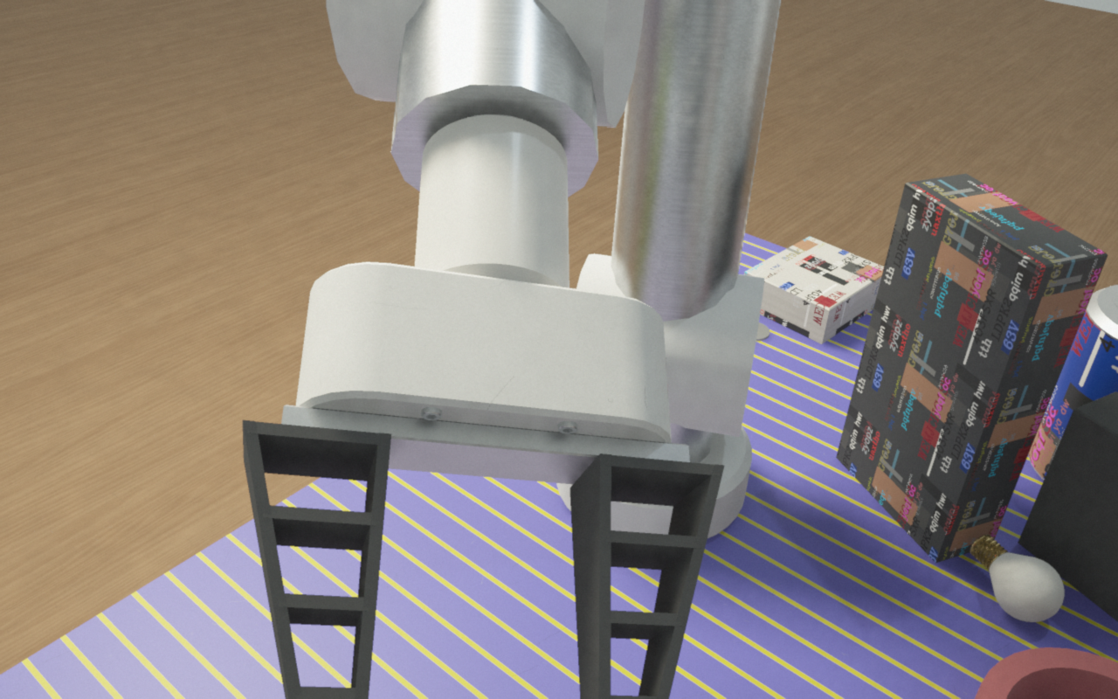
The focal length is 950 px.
the bulb at pixel (1020,581) range from camera (centimeters): 45.3
the box at pixel (817,288) camera depth (centimeters): 67.1
depth order point (64,453) vs point (722,118) - farther: point (64,453)
point (1082,314) vs point (69,538) closest: point (1082,314)
point (444,72) camera depth (centimeters): 26.8
point (1055,410) depth from viewpoint (centimeters): 53.4
lens-to-point (1037,390) distance (centimeters): 44.5
